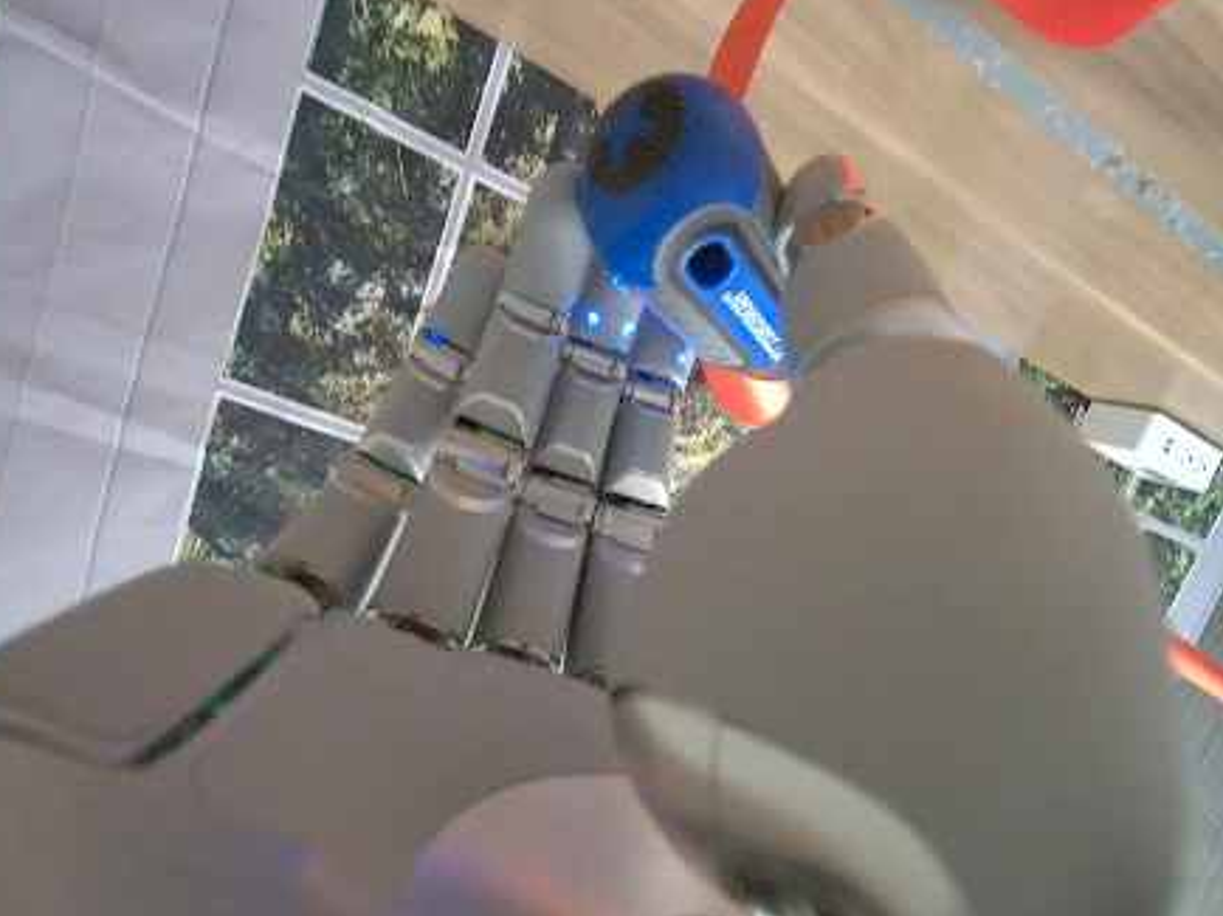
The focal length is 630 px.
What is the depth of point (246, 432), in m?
0.451
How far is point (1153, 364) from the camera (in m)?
0.545
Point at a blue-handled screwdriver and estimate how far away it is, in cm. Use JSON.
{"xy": [680, 212], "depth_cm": 9.9}
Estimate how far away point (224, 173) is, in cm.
41.7
